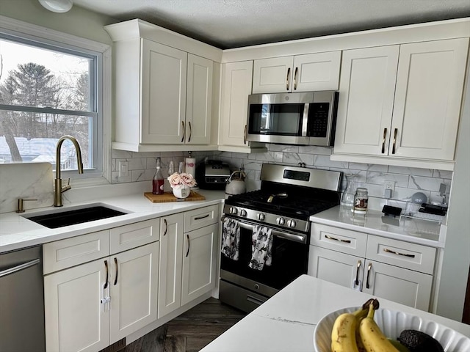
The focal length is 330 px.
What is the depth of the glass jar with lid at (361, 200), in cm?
255.7
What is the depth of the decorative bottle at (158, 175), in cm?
285.2
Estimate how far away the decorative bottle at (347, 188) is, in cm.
280.7
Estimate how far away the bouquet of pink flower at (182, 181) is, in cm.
267.0
